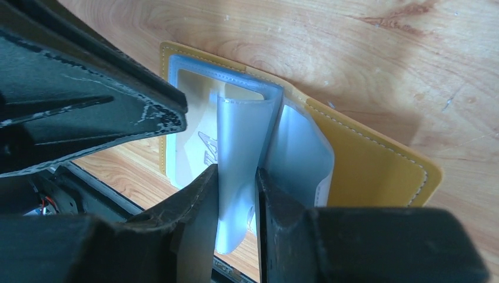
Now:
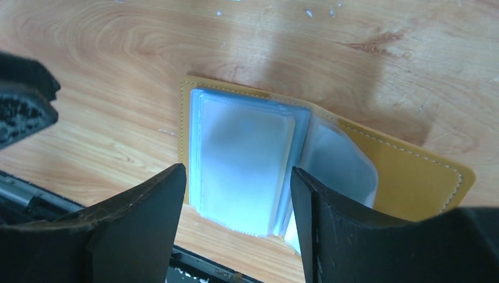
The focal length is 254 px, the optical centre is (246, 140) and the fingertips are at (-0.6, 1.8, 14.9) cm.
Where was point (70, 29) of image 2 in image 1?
[88, 1]
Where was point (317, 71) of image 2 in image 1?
[325, 50]
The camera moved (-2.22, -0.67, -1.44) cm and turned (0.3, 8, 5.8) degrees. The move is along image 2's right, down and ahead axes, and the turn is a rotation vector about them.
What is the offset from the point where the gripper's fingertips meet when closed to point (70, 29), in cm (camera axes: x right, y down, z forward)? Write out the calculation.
In image 1: (88, 1)
Lens distortion: small
Corrected for the turn = (88, 1) rotated by (-0.3, -8, -5.8) degrees = (19, 8)
Shift in x = 19 - 70 = -51 px
Pixels from centre = 19 - 246 = -227 px
Depth = (focal length · move right - pixels from centre · move ahead) / shift = (254 · (-2.22) - (-227) · (-1.44)) / (-51) = (-563.88 - 326.88) / (-51) = -890.76 / (-51) = 17.5 cm
Right of the camera ≈ -12.4 cm
Down from the camera ≈ -7.8 cm
Offset = (right, down, depth) - fingertips = (-12.4, -7.8, 17.5) - (-0.6, 1.8, 14.9) = (-11.8, -9.6, 2.6) cm
Is that point where the fingertips would close? no
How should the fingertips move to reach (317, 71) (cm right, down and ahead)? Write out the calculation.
In image 1: (325, 50)
Lens distortion: small
Corrected for the turn = (325, 50) rotated by (-0.3, -8, -5.8) degrees = (278, 49)
Shift in x = 278 - 317 = -39 px
Pixels from centre = 278 - 246 = 32 px
Depth = (focal length · move right - pixels from centre · move ahead) / shift = (254 · (-2.22) - 32 · (-1.44)) / (-39) = (-563.88 - (-46.08)) / (-39) = -517.8 / (-39) = 13.3 cm
Right of the camera = (x - centre x) · depth / focal length = (317 - 246) · 13.3 / 254 = 3.7 cm
Down from the camera = (y - centre y) · depth / focal length = (71 - 140) · 13.3 / 254 = -3.6 cm
Offset = (right, down, depth) - fingertips = (3.7, -3.6, 13.3) - (-0.6, 1.8, 14.9) = (4.3, -5.4, -1.6) cm
Is that point where the fingertips would close? no
